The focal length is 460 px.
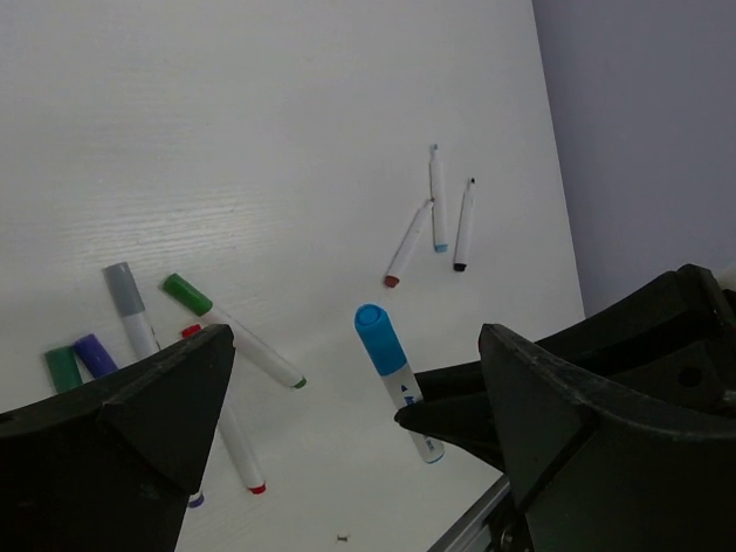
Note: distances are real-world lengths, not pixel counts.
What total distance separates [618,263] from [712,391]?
639 millimetres

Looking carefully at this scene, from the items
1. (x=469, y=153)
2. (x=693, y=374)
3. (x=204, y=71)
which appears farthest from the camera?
(x=469, y=153)

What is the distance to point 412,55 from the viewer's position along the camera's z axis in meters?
0.467

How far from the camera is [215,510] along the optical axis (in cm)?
29.0

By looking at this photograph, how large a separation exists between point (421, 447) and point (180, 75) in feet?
0.890

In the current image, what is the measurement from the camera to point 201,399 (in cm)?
12.2

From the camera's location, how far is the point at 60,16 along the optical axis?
0.255m

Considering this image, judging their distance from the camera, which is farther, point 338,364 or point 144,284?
point 338,364

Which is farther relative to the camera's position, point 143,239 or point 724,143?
point 724,143

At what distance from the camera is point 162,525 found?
0.100 meters

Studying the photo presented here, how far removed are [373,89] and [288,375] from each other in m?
0.269

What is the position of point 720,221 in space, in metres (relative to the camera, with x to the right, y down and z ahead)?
(0.474, -0.073, 0.605)

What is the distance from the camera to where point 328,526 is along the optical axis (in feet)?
1.139

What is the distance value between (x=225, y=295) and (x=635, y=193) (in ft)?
2.042

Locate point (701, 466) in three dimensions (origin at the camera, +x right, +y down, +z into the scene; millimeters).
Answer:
(37, 21, 50)

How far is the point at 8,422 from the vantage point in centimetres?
7.3

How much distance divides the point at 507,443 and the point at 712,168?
0.664m

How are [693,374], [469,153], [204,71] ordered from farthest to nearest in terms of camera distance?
[469,153] → [204,71] → [693,374]

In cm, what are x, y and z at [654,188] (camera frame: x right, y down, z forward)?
(41.2, -12.5, 64.9)

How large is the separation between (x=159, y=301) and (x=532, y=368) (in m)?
0.241

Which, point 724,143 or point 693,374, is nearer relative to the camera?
point 693,374

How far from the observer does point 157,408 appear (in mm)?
98

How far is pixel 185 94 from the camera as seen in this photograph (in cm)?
30.0
